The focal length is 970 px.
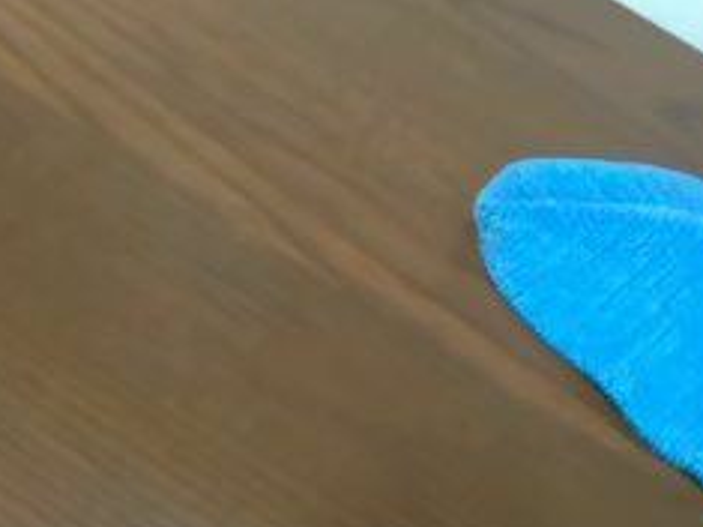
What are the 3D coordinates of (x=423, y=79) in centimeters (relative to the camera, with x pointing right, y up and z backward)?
(3.2, 8.2, -44.2)

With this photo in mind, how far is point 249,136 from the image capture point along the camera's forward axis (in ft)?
1.198

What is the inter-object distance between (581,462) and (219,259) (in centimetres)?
13.5

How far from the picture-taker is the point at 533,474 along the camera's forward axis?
0.303 meters

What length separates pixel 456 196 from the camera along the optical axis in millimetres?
389

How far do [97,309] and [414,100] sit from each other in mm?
195

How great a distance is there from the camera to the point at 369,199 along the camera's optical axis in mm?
367

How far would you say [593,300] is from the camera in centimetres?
35.4

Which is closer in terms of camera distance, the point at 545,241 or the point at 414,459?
the point at 414,459

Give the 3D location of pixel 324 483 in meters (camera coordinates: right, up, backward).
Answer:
(-0.008, -0.062, -0.271)

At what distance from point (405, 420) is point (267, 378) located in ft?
0.147

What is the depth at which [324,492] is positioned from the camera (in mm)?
269

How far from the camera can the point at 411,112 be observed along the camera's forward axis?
1.371 feet

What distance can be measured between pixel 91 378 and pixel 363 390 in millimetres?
84

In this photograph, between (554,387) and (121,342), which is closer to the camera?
(121,342)

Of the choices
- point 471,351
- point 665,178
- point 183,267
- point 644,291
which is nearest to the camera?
point 183,267

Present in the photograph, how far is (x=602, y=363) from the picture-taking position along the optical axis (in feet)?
1.133

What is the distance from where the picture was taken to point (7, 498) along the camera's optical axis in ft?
0.760

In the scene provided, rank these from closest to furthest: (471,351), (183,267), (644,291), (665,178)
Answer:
(183,267) → (471,351) → (644,291) → (665,178)

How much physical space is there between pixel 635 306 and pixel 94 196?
0.194 m

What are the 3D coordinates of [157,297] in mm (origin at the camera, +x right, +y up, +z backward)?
(-59, -11, -294)

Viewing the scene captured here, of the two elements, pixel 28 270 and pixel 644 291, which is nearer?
pixel 28 270

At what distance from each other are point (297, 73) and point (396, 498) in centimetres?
19.7
